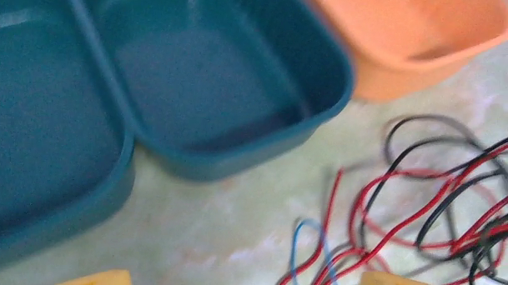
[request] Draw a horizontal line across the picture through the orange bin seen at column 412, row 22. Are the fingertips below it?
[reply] Yes.
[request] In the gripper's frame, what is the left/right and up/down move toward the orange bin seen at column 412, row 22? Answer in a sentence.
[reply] Getting the TCP in line with the orange bin takes 178mm to the right and 35mm up.
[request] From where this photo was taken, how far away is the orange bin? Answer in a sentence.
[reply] From the viewpoint of this photo, the orange bin is 352mm away.
